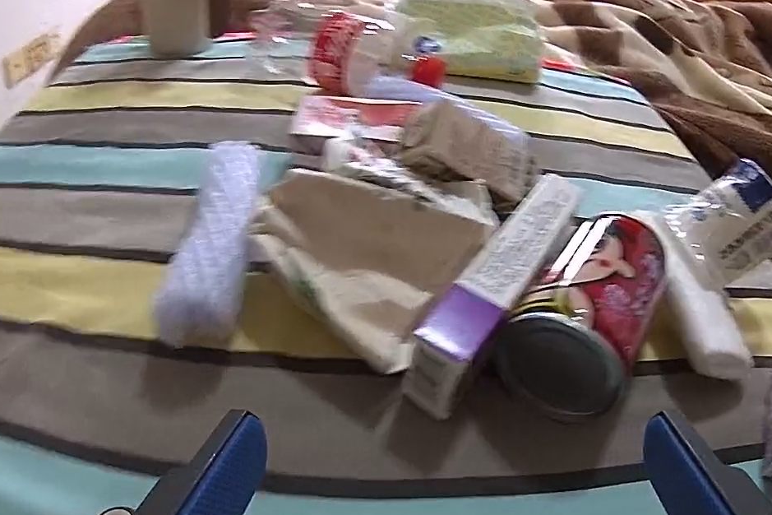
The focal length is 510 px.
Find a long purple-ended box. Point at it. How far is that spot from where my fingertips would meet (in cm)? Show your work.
Where the fingertips would meet: at (457, 405), depth ≈ 13.1 cm
Long purple-ended box: at (488, 289), depth ≈ 18.3 cm
Ahead = object depth - fingertip depth = 18.3 - 13.1 = 5.2 cm
Right of the fingertips ≈ 1.1 cm
Down from the fingertips ≈ -2.9 cm
Straight-line distance = √(ahead² + right² + down²) = √(5.2² + 1.1² + (-2.9)²) = 6.1 cm
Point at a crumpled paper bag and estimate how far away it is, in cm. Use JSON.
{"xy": [365, 256], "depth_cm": 21.2}
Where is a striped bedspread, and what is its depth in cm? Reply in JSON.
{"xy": [53, 272], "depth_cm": 18.7}
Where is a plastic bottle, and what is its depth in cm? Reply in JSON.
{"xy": [365, 50], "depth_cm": 32.2}
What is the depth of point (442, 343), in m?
0.162
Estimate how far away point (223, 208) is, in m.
0.190
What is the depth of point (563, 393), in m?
0.180
